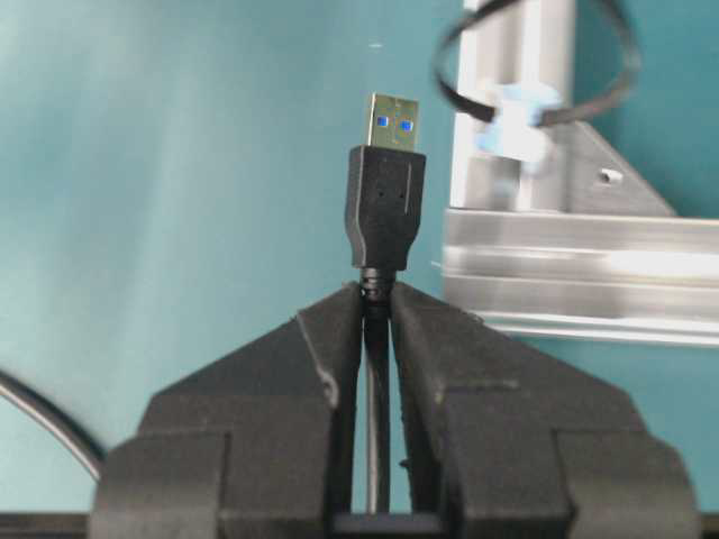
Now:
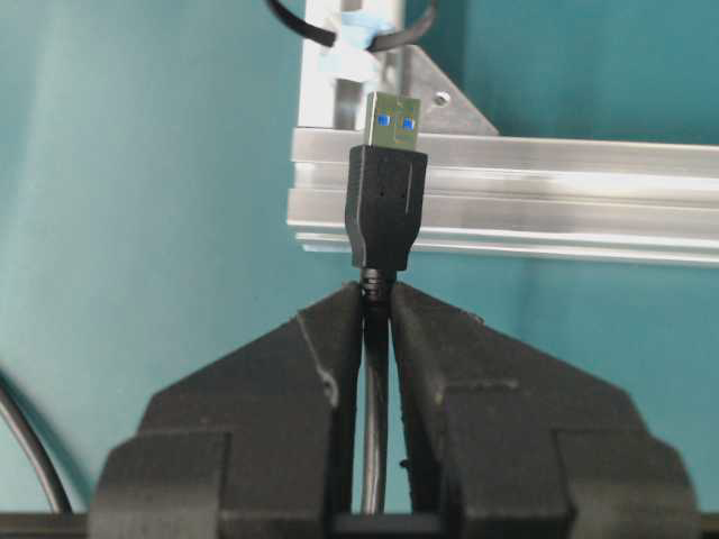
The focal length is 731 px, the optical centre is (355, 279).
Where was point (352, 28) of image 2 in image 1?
[515, 103]
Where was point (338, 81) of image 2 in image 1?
[496, 160]
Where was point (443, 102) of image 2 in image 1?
[609, 180]
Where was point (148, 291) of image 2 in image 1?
hidden
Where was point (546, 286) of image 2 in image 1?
out of view
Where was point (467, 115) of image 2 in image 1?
[638, 194]
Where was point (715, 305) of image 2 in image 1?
out of view
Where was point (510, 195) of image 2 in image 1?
[690, 284]
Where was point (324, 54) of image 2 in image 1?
[481, 131]
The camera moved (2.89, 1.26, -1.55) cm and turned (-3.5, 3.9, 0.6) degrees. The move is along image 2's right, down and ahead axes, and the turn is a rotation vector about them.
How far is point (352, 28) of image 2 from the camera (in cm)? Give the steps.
Match in image 1: (515, 103)
Lens distortion: small
Without the rotation = (515, 103) rotated by (3.5, -3.9, -0.6) degrees = (464, 56)
Disparity in x = 464 - 352 = 112 px
Pixels from centre = 464 - 355 = 109 px
Depth = (focal length · move right - pixels from centre · move ahead) / disparity = (731 · 2.89 - 109 · (-1.55)) / 112 = (2112.59 - (-168.95)) / 112 = 2281.54 / 112 = 20.4 cm
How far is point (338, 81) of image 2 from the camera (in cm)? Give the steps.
Match in image 1: (496, 160)
Lens distortion: small
Without the rotation = (496, 160) rotated by (3.5, -3.9, -0.6) degrees = (445, 114)
Disparity in x = 445 - 338 = 107 px
Pixels from centre = 445 - 355 = 90 px
Depth = (focal length · move right - pixels from centre · move ahead) / disparity = (731 · 2.89 - 90 · (-1.55)) / 107 = (2112.59 - (-139.5)) / 107 = 2252.09 / 107 = 21.0 cm
